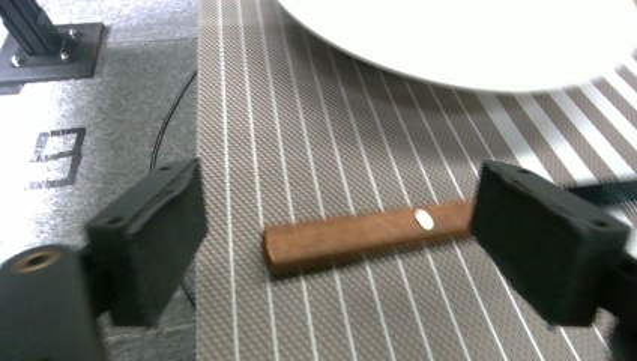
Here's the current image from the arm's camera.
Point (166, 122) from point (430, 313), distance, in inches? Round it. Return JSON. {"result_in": 41}
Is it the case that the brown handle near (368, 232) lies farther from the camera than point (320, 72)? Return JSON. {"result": false}
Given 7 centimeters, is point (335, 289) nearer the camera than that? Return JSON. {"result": false}
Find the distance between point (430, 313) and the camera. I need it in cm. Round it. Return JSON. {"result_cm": 12}
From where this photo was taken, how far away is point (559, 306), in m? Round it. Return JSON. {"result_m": 0.07}
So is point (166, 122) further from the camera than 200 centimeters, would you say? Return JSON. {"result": false}
